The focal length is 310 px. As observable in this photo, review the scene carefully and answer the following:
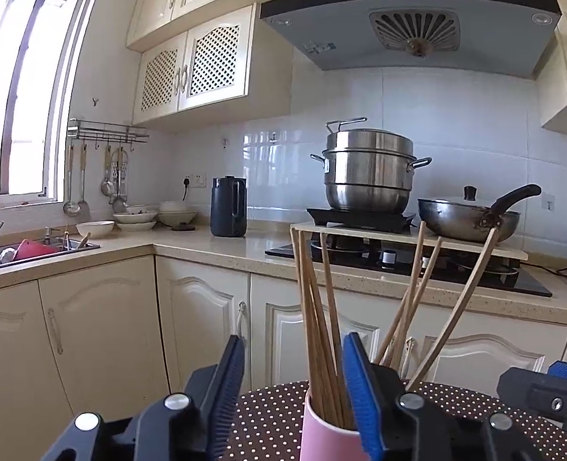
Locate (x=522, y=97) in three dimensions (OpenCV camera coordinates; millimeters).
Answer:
(917, -558, 856)

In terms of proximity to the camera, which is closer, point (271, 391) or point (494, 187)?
point (271, 391)

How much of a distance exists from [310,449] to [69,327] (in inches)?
32.75

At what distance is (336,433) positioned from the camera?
170mm

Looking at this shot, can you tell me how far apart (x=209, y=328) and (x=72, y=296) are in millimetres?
438

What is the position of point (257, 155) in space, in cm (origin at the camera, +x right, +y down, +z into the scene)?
(-12.6, -36.5, 146.7)

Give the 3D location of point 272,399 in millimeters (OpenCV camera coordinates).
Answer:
(-15, 217, 357)

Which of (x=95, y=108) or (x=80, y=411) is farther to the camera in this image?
(x=95, y=108)

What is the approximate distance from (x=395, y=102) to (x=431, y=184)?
0.364m

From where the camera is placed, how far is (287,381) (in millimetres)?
786

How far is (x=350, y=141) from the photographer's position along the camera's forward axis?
0.857m

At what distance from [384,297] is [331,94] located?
96.3cm

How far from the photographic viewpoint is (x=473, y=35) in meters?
0.728

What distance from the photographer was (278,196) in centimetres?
143.5

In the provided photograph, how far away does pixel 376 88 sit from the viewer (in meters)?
1.153

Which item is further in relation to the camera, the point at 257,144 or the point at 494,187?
the point at 257,144

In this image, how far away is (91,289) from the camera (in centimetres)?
78.0

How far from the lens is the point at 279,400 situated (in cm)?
35.5

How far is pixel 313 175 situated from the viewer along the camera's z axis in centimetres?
133.7

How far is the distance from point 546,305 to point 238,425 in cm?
62.7

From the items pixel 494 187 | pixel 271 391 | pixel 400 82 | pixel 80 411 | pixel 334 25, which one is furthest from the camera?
pixel 400 82

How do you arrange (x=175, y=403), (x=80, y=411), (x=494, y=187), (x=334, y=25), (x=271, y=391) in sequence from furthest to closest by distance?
1. (x=494, y=187)
2. (x=334, y=25)
3. (x=80, y=411)
4. (x=271, y=391)
5. (x=175, y=403)

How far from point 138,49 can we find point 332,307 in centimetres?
172.1
